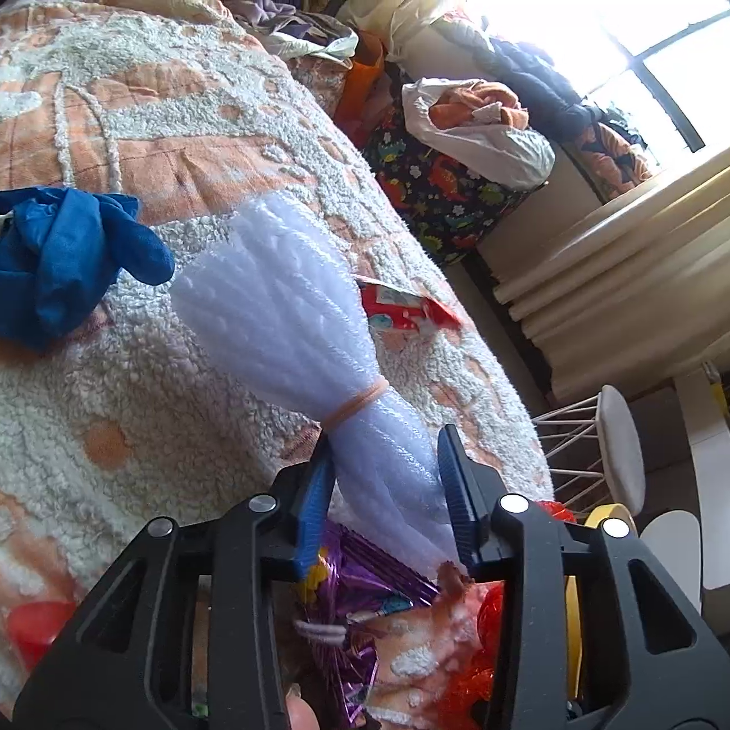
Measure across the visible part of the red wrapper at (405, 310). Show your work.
Physical size: about 2.1 cm
Edge pixels: (399, 331), (411, 292)
Apparent size = sqrt((411 - 399)^2 + (331 - 292)^2) = 41 px
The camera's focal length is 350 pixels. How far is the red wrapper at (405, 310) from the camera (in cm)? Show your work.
Depth = focal length * physical size / apparent size = 350 * 2.1 / 41 = 17.9 cm
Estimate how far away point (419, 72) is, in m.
1.107
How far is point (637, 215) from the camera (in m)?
0.813
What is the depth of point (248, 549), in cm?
6.2
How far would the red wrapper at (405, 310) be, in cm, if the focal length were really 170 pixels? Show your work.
Depth = focal length * physical size / apparent size = 170 * 2.1 / 41 = 8.7 cm
